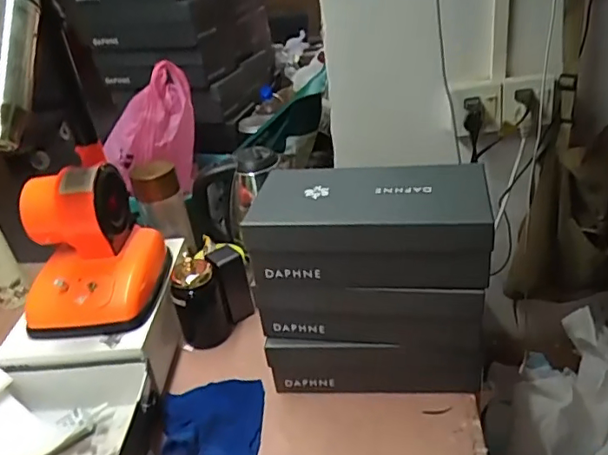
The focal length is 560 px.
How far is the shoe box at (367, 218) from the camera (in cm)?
72.9
